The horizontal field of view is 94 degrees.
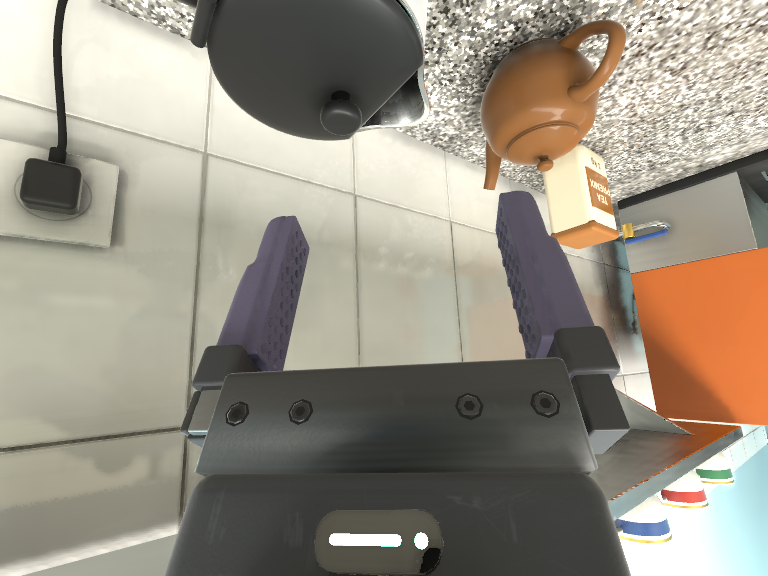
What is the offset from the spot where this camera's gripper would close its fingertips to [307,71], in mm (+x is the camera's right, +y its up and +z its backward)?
(-45, 92, -64)

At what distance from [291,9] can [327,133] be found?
89 mm

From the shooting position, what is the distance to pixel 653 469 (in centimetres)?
44.6

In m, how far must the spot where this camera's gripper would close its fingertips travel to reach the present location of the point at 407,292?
0.434

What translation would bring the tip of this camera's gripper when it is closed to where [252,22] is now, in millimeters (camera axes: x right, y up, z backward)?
(-66, 100, -39)

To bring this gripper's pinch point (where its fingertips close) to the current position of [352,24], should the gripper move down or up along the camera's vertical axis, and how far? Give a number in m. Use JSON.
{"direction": "up", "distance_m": 0.101}

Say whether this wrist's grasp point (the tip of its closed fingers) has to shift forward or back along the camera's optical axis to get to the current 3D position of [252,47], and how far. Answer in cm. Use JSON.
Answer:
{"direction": "forward", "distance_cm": 5.1}

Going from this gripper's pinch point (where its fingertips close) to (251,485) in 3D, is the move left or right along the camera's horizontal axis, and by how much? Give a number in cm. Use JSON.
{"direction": "left", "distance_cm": 2.7}

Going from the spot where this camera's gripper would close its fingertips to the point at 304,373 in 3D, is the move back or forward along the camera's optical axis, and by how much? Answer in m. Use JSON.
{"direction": "back", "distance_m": 0.054}

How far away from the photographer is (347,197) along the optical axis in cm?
52.7

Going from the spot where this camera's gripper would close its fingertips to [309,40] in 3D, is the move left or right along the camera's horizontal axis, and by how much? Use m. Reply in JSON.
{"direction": "left", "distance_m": 0.041}

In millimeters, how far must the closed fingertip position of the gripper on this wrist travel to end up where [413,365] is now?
69

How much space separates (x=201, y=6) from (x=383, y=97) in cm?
10.1

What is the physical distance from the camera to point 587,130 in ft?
1.453

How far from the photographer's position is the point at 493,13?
0.403 meters

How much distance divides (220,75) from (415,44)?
10.8 centimetres

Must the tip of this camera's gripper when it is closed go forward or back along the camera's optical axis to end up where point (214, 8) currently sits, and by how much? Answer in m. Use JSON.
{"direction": "forward", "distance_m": 0.036}

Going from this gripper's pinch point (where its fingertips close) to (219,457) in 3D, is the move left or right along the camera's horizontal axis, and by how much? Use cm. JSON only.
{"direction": "left", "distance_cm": 3.4}

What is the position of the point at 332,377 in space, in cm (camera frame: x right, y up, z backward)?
(-1.0, -1.8, -7.2)

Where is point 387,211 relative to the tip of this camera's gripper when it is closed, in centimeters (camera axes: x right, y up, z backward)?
(0.1, 9.7, -44.0)
